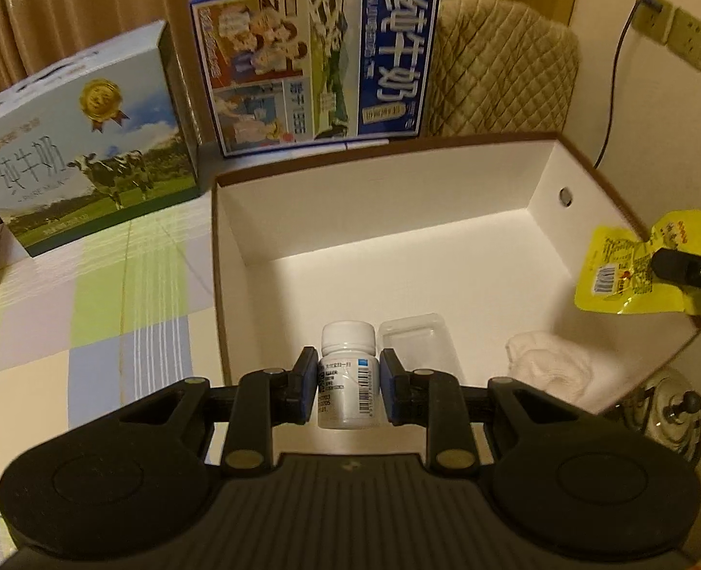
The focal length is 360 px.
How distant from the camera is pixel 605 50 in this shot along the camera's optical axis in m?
0.46

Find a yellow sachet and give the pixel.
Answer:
(643,262)

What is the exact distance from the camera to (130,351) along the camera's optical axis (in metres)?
0.30

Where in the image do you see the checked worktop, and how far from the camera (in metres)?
(93,300), 0.324 metres

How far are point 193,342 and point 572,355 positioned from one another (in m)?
0.34

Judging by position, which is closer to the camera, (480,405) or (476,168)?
(480,405)

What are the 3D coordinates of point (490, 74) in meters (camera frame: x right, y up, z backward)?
(0.228, 0.339, -0.482)

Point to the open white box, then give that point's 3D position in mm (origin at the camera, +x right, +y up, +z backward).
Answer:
(384, 194), at (31, 82, -322)

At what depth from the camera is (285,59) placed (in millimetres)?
351

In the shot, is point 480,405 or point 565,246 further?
point 565,246

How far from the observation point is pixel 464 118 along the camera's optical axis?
1.725 feet

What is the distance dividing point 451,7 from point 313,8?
221mm

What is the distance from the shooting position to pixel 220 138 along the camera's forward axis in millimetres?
420

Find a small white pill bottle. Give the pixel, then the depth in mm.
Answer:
(346, 378), 136 mm

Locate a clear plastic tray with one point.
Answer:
(416, 344)

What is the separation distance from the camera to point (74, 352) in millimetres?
288

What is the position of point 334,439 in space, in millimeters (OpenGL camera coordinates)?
(-12, -120, -263)

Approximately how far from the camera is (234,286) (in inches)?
10.26

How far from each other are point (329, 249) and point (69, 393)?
1.020ft

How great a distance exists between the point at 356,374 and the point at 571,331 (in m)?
0.28

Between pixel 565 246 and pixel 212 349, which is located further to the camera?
pixel 565 246

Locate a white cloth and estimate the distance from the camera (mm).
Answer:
(549, 366), 243 mm

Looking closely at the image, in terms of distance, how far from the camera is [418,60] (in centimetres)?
38.0
